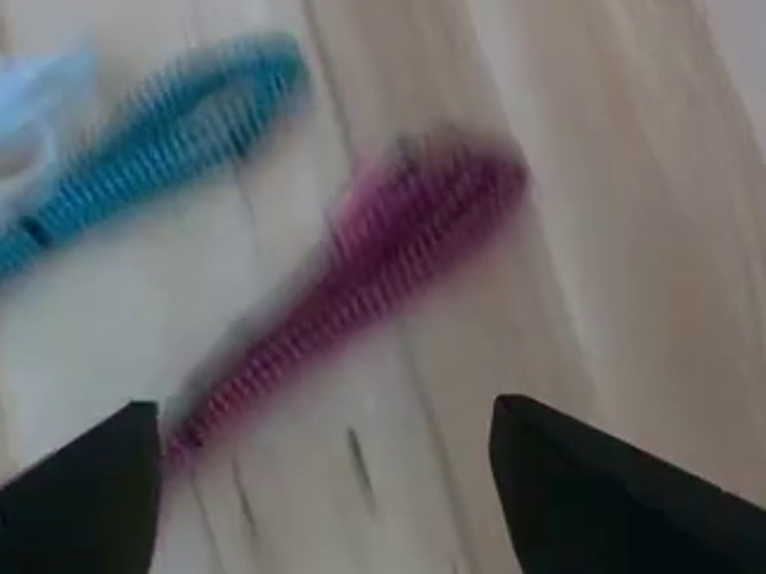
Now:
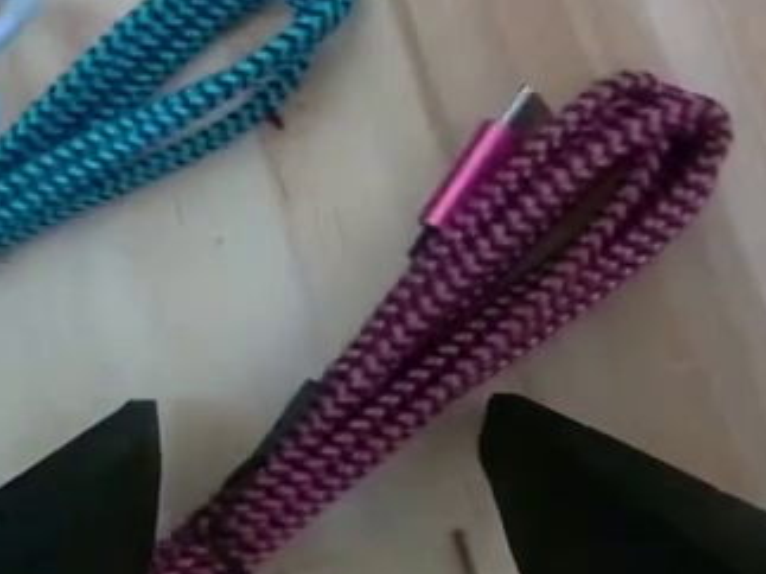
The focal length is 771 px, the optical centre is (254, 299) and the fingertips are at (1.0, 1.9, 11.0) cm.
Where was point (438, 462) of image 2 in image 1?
[335, 379]
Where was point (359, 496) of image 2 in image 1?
[284, 400]
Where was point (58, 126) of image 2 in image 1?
[97, 158]
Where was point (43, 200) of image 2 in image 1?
[88, 205]
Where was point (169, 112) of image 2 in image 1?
[171, 151]
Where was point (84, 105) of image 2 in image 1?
[114, 145]
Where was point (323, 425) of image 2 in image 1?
[258, 351]
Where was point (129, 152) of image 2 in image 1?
[143, 177]
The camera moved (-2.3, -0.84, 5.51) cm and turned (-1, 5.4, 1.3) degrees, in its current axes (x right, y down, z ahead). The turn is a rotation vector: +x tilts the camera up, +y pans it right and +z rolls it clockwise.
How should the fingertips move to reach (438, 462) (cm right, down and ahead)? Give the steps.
Match in image 1: (335, 379)
Lens distortion: small
Without the rotation = (335, 379) rotated by (1, -5.4, -1.3) degrees = (264, 364)
Shift in x = 264 − 438 = -174 px
Pixels from centre = 264 − 254 = 10 px
Depth = (focal length × move right − pixels from centre × move ahead) / shift = (771 × (-2.3) − 10 × 5.51) / (-174) = (-1773.3 − 55.1) / (-174) = -1828.4 / (-174) = 10.5 cm
Right of the camera = (x − centre x) × depth / focal length = (438 − 254) × 10.5 / 771 = 2.5 cm
Down from the camera = (y − centre y) × depth / focal length = (462 − 299) × 10.5 / 771 = 2.2 cm
Offset = (right, down, depth) − fingertips = (2.5, 2.2, 10.5) − (1.0, 1.9, 11.0) = (1.5, 0.3, -0.5) cm
Between the fingers? yes
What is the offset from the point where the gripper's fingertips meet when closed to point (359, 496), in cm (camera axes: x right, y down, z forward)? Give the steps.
Match in image 1: (284, 400)
Lens distortion: small
Without the rotation = (284, 400) rotated by (1, -5.4, -1.3) degrees = (213, 387)
Shift in x = 213 − 359 = -146 px
Pixels from centre = 213 − 254 = -41 px
Depth = (focal length × move right − pixels from centre × move ahead) / shift = (771 × (-2.3) − (-41) × 5.51) / (-146) = (-1773.3 − (-225.91)) / (-146) = -1547.39 / (-146) = 10.6 cm
Right of the camera = (x − centre x) × depth / focal length = (359 − 254) × 10.6 / 771 = 1.4 cm
Down from the camera = (y − centre y) × depth / focal length = (496 − 299) × 10.6 / 771 = 2.7 cm
Offset = (right, down, depth) − fingertips = (1.4, 2.7, 10.6) − (1.0, 1.9, 11.0) = (0.4, 0.8, -0.4) cm
Between the fingers? yes
